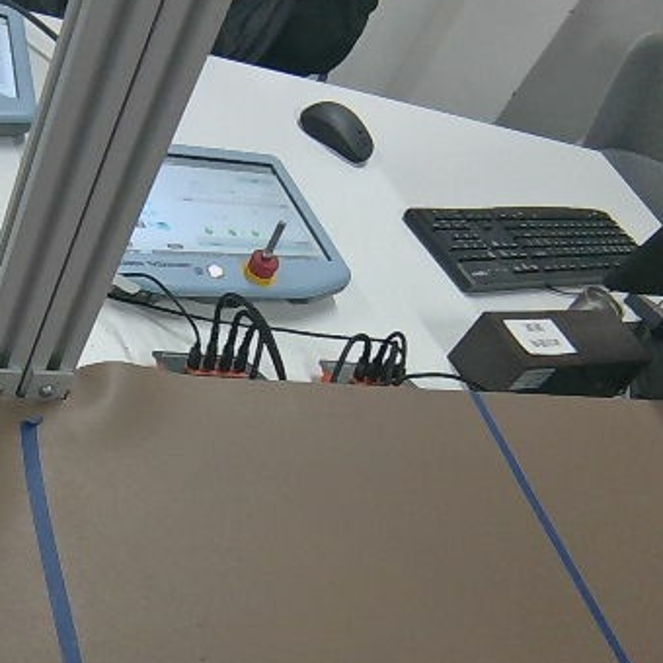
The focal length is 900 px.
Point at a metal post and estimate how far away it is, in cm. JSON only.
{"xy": [139, 32], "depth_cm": 40.9}
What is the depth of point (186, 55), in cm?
42.9
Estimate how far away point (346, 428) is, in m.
0.682
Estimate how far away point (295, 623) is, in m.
0.545
